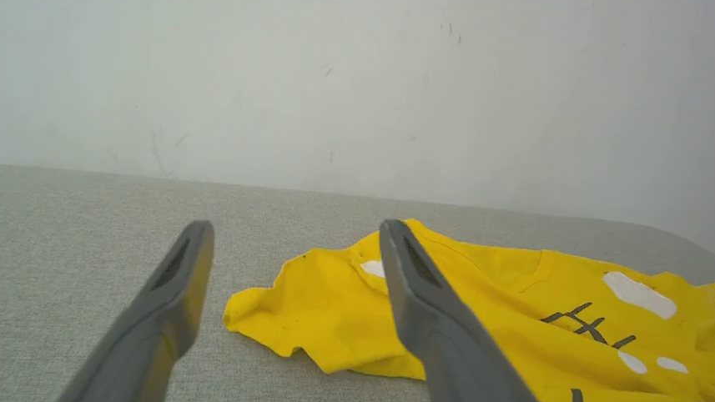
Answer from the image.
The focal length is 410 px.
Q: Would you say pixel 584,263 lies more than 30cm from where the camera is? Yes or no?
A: Yes.
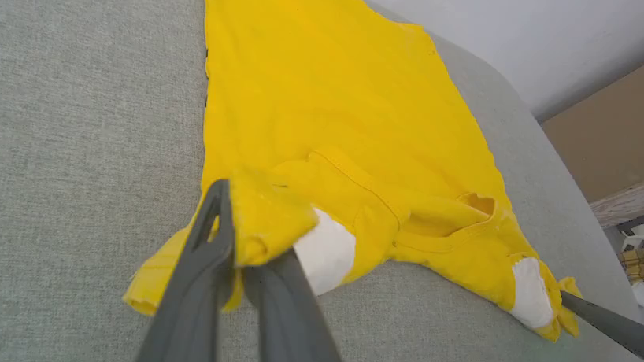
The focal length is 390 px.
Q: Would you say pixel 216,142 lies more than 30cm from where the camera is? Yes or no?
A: No.
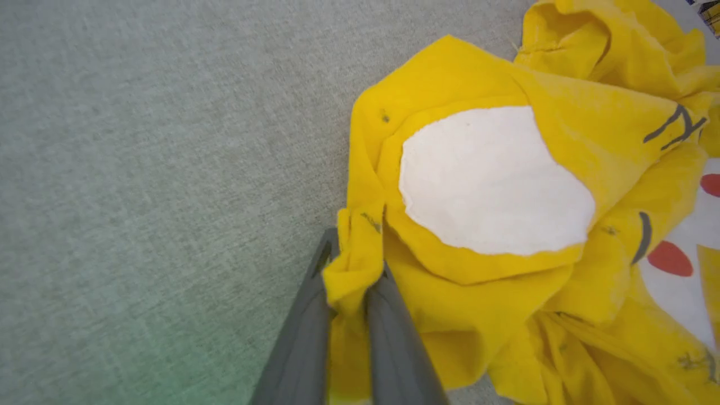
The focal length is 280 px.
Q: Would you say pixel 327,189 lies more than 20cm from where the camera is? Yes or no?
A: No.
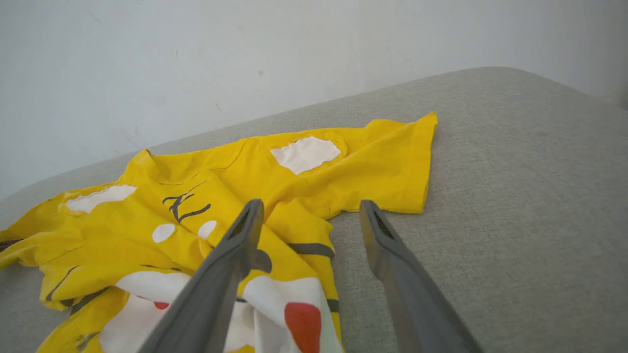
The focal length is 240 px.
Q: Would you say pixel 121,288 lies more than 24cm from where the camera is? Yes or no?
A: No.
